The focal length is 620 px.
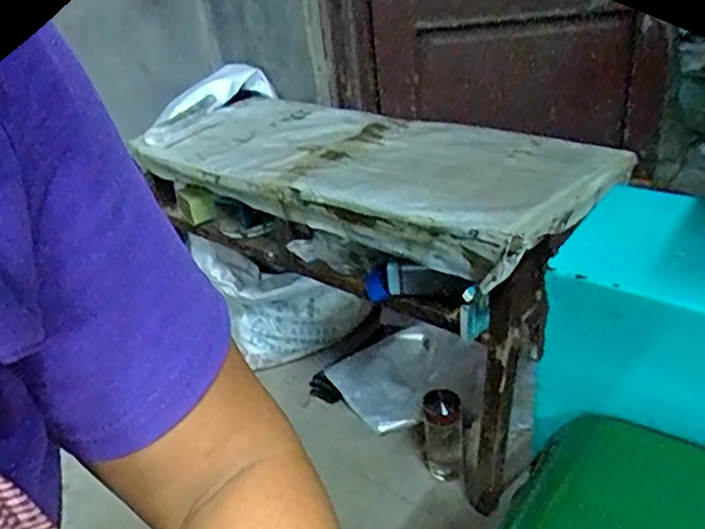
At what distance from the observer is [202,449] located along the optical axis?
10.02 inches

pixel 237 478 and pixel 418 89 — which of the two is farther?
pixel 418 89

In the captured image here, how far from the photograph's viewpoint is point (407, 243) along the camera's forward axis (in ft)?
2.998

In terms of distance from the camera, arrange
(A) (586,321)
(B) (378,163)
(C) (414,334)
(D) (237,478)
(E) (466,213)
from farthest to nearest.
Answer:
(C) (414,334) → (B) (378,163) → (E) (466,213) → (A) (586,321) → (D) (237,478)

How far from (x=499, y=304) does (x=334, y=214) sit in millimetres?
290

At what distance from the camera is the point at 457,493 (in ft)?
3.693

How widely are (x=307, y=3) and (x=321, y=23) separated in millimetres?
59

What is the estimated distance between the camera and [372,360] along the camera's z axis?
4.858ft

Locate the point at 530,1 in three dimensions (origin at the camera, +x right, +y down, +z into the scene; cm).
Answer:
(31.3, -46.2, 109.5)

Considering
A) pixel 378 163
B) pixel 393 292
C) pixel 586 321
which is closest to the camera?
pixel 586 321

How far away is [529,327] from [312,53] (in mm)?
903

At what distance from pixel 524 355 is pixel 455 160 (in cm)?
37.0

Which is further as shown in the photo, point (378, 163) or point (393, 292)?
point (378, 163)

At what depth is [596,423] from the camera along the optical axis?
1.246ft

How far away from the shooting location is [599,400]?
1.240 feet

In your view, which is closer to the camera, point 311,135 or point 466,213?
point 466,213

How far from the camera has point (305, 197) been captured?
103.3 cm

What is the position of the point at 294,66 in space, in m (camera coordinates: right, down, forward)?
(-0.143, -0.485, 1.524)

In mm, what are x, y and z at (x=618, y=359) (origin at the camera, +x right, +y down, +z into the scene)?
(153, 55, 359)

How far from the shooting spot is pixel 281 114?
4.599 ft

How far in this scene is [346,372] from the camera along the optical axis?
139.5 cm

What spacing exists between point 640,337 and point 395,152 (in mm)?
837

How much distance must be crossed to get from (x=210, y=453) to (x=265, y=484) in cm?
2.6
